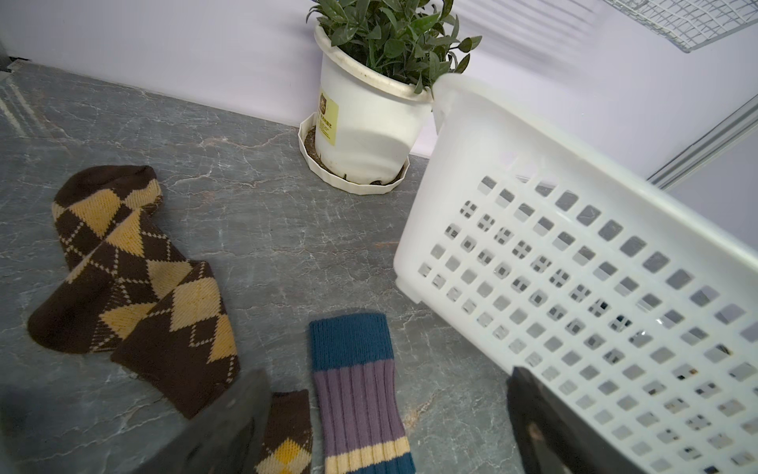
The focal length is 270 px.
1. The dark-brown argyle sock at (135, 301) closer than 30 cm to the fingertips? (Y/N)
Y
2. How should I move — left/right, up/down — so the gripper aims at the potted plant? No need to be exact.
1 cm right / 12 cm up
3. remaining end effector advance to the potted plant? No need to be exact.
approx. 22 cm
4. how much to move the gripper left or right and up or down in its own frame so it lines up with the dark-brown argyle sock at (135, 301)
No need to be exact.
18 cm left / 4 cm down
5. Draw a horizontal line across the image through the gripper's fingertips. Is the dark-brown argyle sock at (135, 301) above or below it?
above
